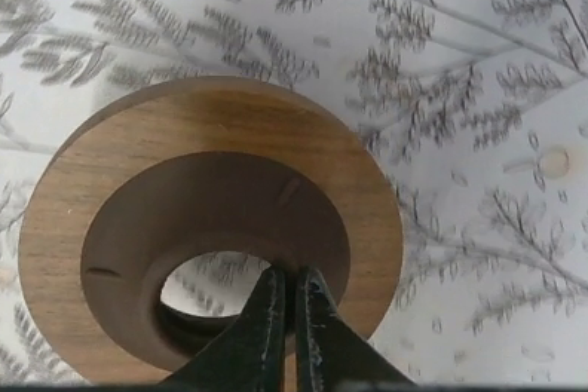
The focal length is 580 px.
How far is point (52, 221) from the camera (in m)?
0.138
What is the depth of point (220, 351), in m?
0.091
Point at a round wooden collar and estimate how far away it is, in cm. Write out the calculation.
Location: (202, 165)
Endpoints: (20, 262), (387, 184)
Apparent size = sqrt((387 - 20)**2 + (262 - 184)**2) = 375 px
Real size ~ 9.3 cm
Distance from the camera = focal length * real size / apparent size = 580 * 9.3 / 375 = 14.4 cm
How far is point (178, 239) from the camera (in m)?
0.139
